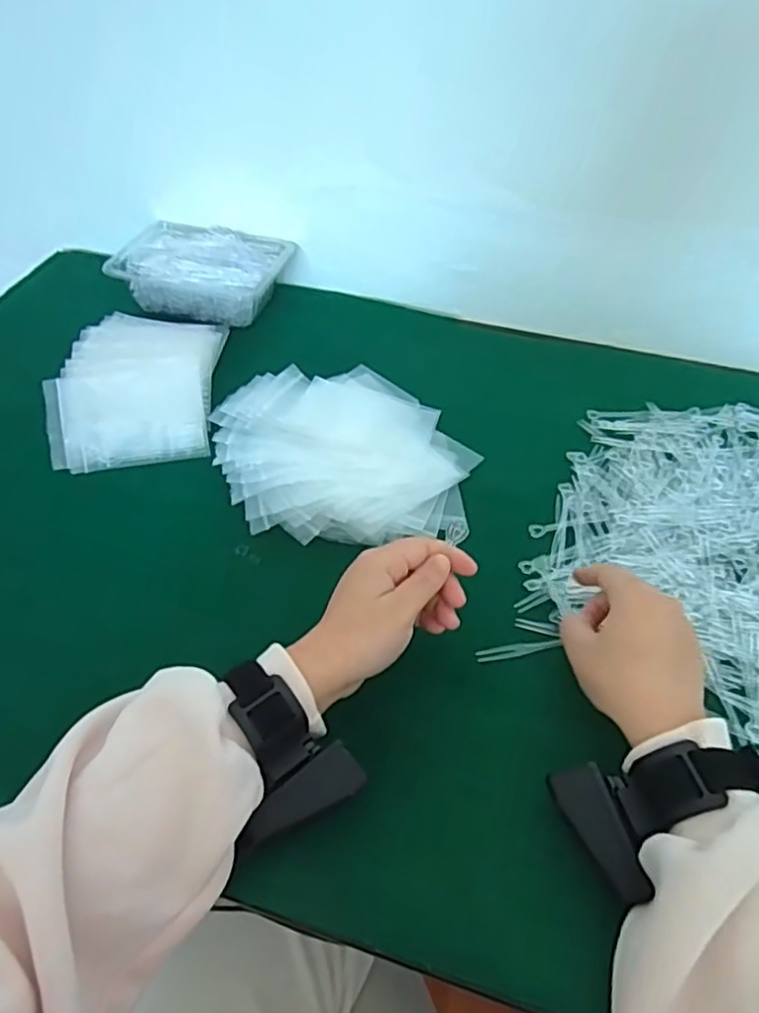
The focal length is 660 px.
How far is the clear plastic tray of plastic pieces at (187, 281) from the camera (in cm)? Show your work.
Opposite edges: (104, 264), (273, 290)
True size: about 18.9 cm
Size in pixels = sqrt((273 - 104)^2 + (290 - 264)^2) = 171 px
Depth = focal length * true size / size in pixels = 660 * 18.9 / 171 = 72.9 cm
